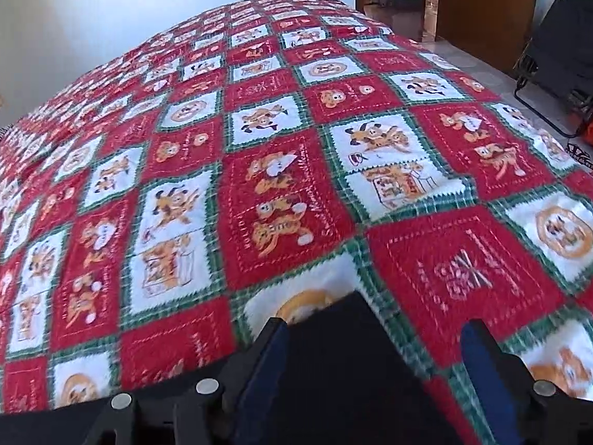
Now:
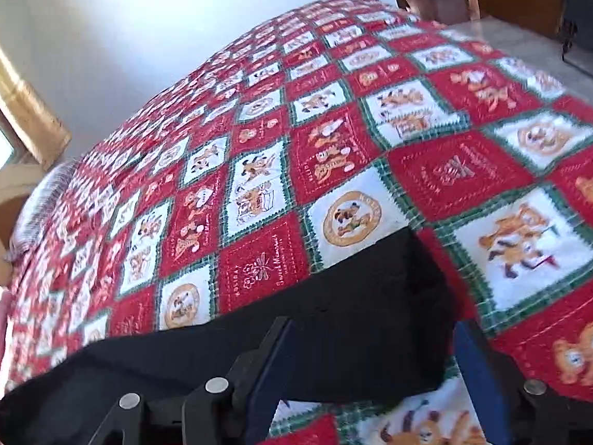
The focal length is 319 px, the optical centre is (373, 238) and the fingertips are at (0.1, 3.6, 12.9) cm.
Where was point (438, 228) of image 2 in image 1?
[454, 379]
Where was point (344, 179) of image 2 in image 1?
[301, 263]
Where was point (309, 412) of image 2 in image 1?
out of view
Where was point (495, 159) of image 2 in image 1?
[515, 261]
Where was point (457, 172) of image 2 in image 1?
[468, 278]
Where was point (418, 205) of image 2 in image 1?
[420, 333]
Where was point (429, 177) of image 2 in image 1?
[431, 281]
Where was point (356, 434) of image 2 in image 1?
out of view
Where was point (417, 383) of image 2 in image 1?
out of view
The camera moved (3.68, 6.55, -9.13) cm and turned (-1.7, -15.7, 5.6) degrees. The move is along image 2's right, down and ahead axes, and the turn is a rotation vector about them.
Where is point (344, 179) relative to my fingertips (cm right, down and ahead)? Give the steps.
Same point in image 1: (301, 263)
Lens distortion: small
With the camera's turn undone = (301, 263) rotated by (1.7, 15.7, -5.6) degrees = (392, 256)
Disparity in y = 256 - 179 = 77 px
Pixels from centre = 256 - 238 = 18 px
Depth = (focal length * move down - pixels from centre * move ahead) / disparity = (319 * 6.55 - 18 * (-9.13)) / 77 = (2089.45 - (-164.34)) / 77 = 2253.79 / 77 = 29.3 cm
Right of the camera = (x - centre x) * depth / focal length = (344 - 373) * 29.3 / 319 = -2.7 cm
Down from the camera = (y - centre y) * depth / focal length = (179 - 238) * 29.3 / 319 = -5.4 cm
Offset = (right, down, depth) - fingertips = (-2.7, -5.4, 29.3) - (0.1, 3.6, 12.9) = (-2.8, -9.0, 16.4) cm
Is that point where the fingertips would close? no
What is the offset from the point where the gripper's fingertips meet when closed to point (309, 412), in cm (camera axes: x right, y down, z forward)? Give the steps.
Same point in image 1: out of view, so can't triangulate
Depth by eye ~ 17.0 cm
Right of the camera ~ -3.9 cm
Down from the camera ~ 10.5 cm
Offset = (right, down, depth) - fingertips = (-3.9, 10.5, 17.0) - (0.1, 3.6, 12.9) = (-4.0, 6.9, 4.1) cm
Is that point where the fingertips would close? no
